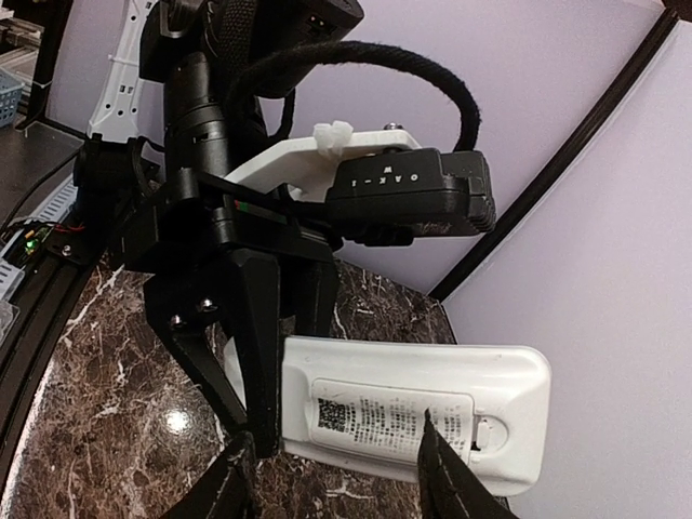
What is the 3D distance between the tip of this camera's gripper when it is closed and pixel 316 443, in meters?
0.032

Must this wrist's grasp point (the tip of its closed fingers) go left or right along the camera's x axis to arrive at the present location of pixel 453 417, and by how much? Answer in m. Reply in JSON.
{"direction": "right", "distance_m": 0.034}

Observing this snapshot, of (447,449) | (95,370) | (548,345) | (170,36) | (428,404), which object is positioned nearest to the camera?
(447,449)

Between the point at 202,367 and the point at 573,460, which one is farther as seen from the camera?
the point at 573,460

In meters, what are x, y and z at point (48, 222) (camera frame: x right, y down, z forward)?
(-0.392, -0.052, 0.398)

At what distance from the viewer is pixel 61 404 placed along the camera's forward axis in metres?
0.283

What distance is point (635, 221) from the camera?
20.67 inches

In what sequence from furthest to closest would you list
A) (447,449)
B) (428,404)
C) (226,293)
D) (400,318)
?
(400,318) → (226,293) → (428,404) → (447,449)

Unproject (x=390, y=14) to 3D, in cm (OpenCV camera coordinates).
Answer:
(9.1, -40.5, 51.5)

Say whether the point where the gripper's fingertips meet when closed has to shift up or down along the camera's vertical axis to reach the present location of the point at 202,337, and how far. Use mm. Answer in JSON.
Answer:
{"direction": "up", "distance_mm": 19}

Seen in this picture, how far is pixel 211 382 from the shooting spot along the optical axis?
138 millimetres

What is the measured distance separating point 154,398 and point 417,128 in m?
0.617

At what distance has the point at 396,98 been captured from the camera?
0.616 metres

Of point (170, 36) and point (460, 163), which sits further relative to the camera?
point (170, 36)

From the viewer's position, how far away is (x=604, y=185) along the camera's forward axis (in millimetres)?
607

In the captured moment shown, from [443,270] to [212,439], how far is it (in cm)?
69.9

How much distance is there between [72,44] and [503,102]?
32.43 inches

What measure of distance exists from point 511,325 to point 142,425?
68.8 cm

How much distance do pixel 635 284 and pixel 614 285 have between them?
0.138 ft

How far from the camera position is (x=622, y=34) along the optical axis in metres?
0.533

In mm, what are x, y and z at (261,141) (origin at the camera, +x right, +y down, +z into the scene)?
(-36, -57, 169)

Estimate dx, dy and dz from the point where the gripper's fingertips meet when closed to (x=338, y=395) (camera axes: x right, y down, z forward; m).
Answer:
(0.001, -0.007, 0.024)

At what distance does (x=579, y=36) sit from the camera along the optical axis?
54.4cm

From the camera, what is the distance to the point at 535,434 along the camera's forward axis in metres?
0.090

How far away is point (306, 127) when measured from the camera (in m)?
0.632

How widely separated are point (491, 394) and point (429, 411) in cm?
1.9
